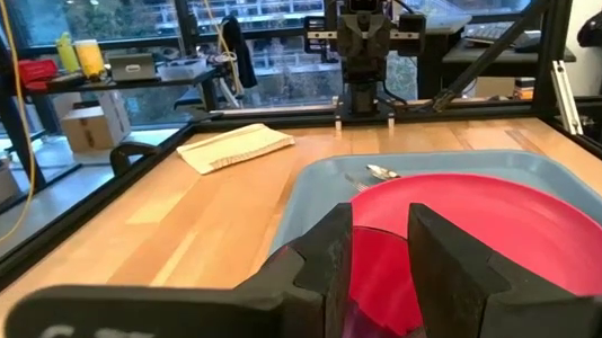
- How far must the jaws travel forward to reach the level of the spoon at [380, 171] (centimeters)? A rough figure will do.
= 40
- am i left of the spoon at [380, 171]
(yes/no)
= yes
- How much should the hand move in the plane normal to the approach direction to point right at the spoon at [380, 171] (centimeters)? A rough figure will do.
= right: 4, down: 15
